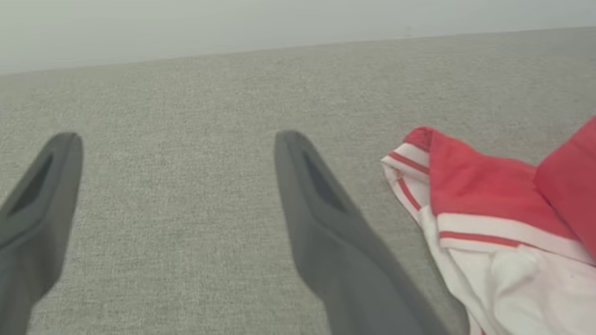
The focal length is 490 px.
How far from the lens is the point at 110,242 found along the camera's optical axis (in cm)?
27.0

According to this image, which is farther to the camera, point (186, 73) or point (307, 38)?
point (307, 38)

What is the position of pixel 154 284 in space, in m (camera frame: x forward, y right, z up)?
(0.249, -0.073, -0.060)

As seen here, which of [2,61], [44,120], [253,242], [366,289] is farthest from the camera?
[2,61]

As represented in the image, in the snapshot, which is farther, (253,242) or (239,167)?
(239,167)

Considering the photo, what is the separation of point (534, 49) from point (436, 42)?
0.083 m

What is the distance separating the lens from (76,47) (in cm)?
63.7

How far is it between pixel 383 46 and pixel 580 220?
28.1 cm

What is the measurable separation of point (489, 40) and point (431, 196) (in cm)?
29.6

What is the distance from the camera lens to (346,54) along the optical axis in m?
0.484

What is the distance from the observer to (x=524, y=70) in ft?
1.452

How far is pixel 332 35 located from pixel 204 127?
37.8cm

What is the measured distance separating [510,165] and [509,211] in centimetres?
4.5

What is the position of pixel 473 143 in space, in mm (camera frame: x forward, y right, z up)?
(350, 114, 18)

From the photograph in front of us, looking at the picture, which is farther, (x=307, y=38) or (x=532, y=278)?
(x=307, y=38)

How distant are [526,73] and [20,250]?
0.443 metres

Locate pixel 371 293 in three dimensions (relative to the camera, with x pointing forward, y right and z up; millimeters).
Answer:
(73, 10, -17)

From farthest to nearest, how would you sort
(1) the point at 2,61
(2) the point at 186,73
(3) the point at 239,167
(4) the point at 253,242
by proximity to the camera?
(1) the point at 2,61, (2) the point at 186,73, (3) the point at 239,167, (4) the point at 253,242

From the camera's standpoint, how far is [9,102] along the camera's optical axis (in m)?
0.411

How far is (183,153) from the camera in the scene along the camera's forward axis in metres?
0.337

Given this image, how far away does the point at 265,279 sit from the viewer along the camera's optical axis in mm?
257

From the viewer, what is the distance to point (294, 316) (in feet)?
0.796

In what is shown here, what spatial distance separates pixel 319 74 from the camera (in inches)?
17.39
